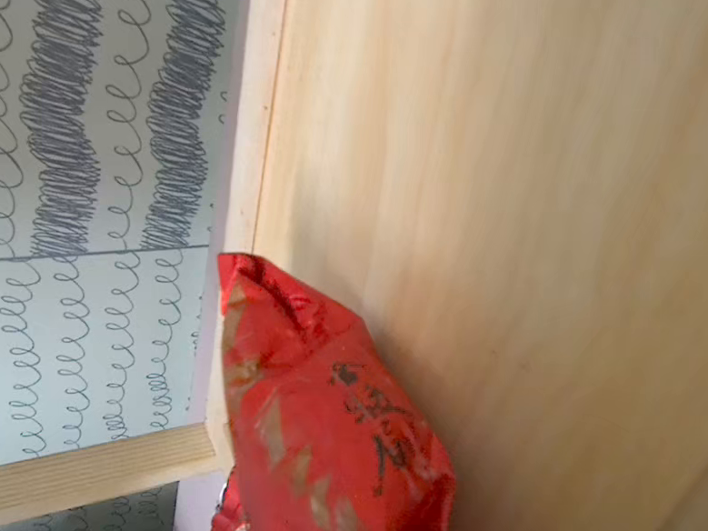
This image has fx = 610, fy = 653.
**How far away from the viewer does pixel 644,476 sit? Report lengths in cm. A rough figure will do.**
7

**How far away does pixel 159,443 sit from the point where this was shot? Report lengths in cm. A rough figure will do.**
25

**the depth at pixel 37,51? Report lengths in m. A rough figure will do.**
0.28

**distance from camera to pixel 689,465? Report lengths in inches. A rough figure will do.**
3

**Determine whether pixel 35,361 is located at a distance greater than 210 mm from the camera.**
yes

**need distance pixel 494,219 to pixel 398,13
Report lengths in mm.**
46

